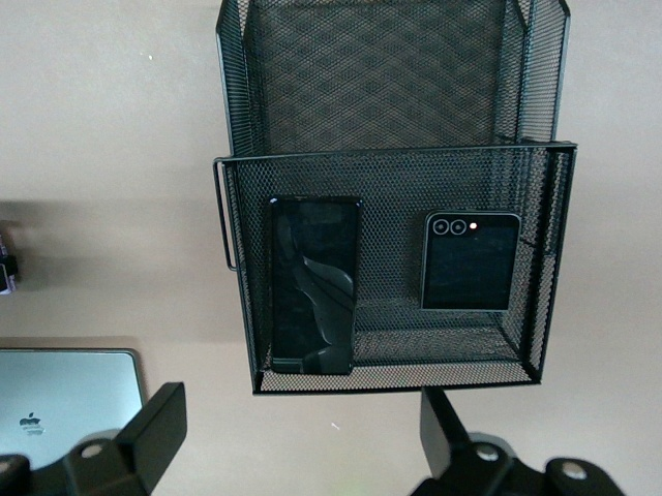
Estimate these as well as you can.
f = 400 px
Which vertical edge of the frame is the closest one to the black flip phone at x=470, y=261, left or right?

right

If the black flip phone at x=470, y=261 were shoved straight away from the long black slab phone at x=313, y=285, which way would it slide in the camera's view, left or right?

right

